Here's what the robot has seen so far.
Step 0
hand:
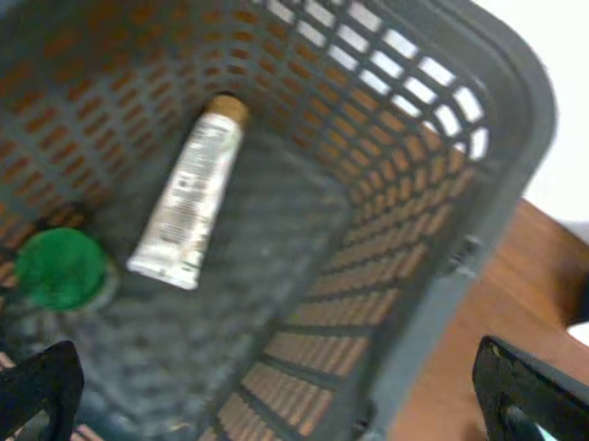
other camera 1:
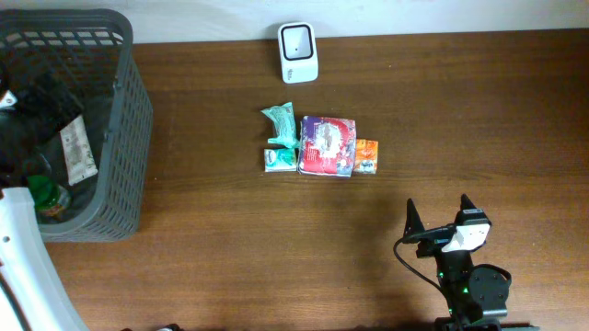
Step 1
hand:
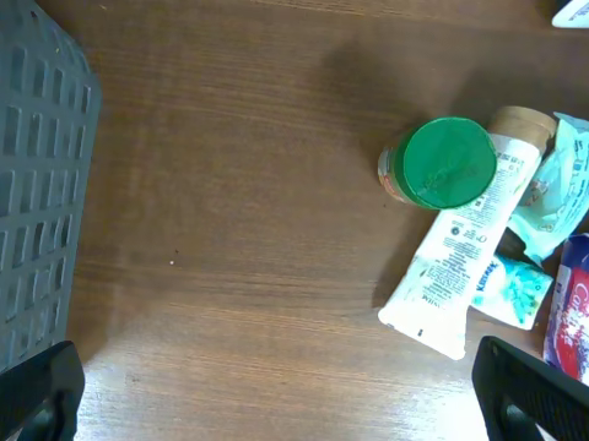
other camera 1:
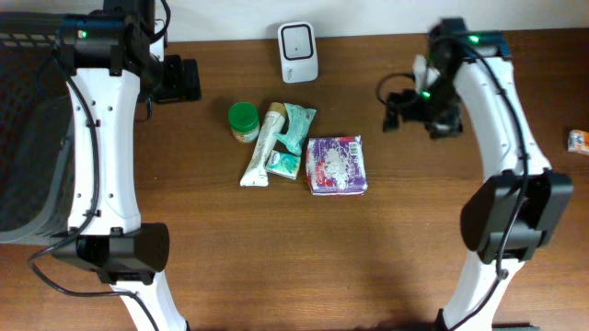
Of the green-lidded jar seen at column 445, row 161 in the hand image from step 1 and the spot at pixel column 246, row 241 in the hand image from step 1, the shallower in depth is the green-lidded jar seen at column 445, row 161 in the hand image from step 1.
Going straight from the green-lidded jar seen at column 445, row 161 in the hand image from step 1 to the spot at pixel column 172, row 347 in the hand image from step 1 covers 293 mm.
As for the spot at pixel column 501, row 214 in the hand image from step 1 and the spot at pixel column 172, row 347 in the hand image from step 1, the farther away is the spot at pixel column 172, row 347 in the hand image from step 1.
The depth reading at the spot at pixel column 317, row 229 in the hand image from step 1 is 369 mm.
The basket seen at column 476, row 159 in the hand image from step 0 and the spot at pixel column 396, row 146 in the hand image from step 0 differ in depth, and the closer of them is the basket seen at column 476, row 159 in the hand image from step 0.
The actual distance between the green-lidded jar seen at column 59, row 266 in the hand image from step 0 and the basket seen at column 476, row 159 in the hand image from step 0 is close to 332 mm.
